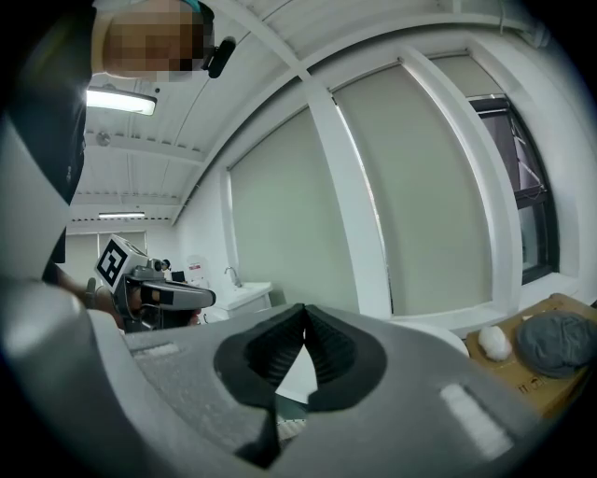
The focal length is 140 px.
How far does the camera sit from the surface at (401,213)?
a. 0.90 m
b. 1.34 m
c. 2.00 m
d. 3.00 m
a
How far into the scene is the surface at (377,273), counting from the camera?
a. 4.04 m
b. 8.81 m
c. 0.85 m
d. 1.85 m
c
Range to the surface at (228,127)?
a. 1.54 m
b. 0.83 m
a
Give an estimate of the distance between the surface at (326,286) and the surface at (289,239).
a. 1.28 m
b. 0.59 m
b
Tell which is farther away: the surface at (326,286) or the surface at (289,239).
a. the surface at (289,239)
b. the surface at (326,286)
a
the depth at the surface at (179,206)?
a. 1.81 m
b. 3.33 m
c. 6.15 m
b
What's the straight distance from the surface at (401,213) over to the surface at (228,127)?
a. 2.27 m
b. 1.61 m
a
